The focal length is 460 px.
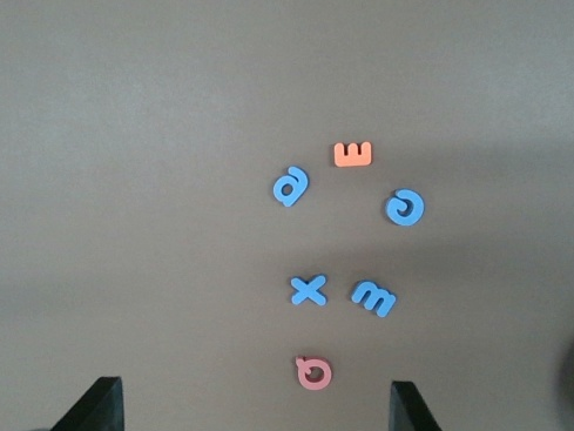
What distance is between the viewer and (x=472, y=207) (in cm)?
41.5

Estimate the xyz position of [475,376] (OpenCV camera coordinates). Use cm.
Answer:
(18.6, 15.9, 44.2)

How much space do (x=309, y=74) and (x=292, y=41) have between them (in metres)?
0.031

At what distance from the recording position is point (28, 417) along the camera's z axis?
455mm

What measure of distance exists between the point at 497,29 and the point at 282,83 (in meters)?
0.189

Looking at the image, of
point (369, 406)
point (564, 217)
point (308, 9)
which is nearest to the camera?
point (308, 9)

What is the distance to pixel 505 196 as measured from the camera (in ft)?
1.356

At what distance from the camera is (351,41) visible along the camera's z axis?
39.4 cm

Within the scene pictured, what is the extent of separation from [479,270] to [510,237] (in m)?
0.041

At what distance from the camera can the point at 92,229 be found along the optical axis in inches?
16.63

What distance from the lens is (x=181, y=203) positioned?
1.370 feet

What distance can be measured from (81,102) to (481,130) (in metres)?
0.355

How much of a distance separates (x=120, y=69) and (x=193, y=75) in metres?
0.064

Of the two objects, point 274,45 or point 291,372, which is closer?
point 274,45

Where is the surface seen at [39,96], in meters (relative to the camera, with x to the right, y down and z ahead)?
(-0.220, -0.105, 0.403)

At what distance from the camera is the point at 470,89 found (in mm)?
399

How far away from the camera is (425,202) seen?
16.33 inches

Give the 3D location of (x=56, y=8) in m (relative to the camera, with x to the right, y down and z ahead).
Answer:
(-0.197, -0.177, 0.391)

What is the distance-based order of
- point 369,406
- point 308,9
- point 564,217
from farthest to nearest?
point 369,406
point 564,217
point 308,9

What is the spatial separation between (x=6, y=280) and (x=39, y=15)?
0.243 meters

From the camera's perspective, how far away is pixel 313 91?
0.400m

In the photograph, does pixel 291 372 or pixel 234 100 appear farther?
pixel 291 372
